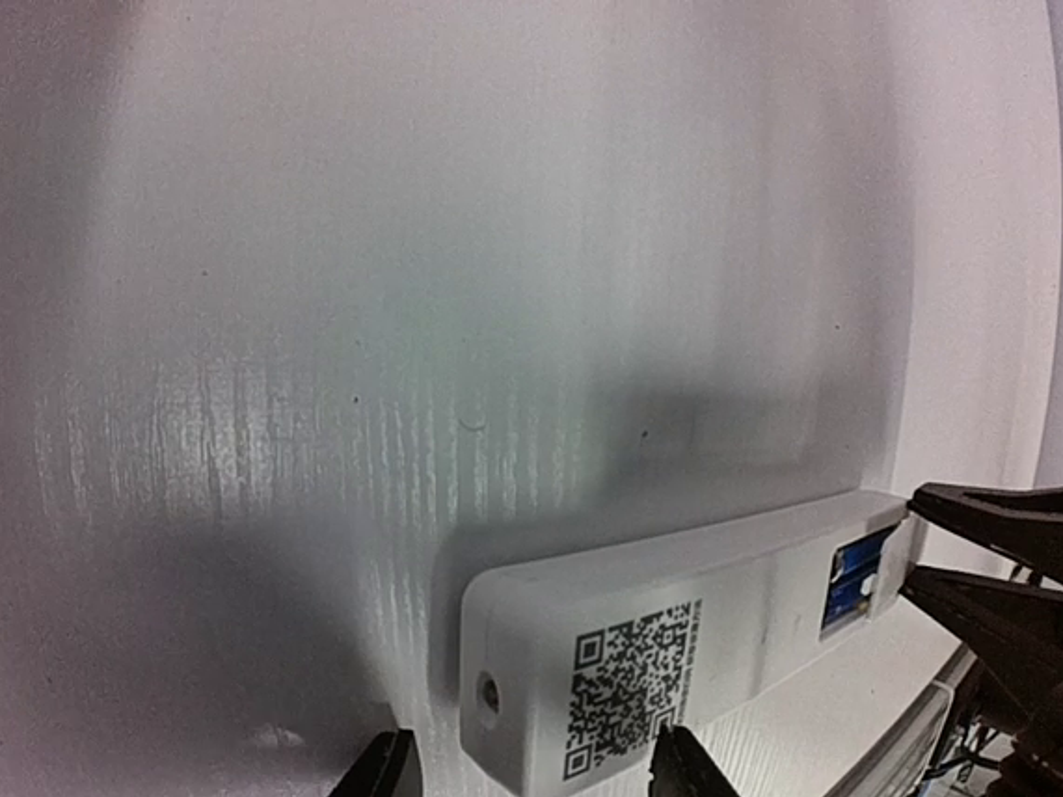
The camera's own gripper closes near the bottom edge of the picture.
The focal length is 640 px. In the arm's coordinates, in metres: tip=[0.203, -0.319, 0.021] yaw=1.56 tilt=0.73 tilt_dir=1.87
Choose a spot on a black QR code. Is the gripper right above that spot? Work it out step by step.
Black QR code: pixel (632, 671)
Spot straight below the gripper: (531, 763)
Error right in the image: about 0.014 m
Error up in the image: about 0.017 m
Image right, in the arm's axes = (cos(yaw), sin(yaw)) = (cos(1.56), sin(1.56)) = (0.011, 1.000)
Image up, in the arm's axes = (-sin(yaw), cos(yaw)) = (-1.000, 0.011)
Move = error right * image right + error up * image up = 0.014 * (0.011, 1.000) + 0.017 * (-1.000, 0.011) = (-0.017, 0.014) m
Goal = tip + move = (0.203, -0.319) + (-0.017, 0.014) = (0.186, -0.305) m
Distance to move = sqrt((-0.017)^2 + 0.014^2) = 0.022 m
Lined up (within 0.02 m)? 0.022 >= 0.02, so no
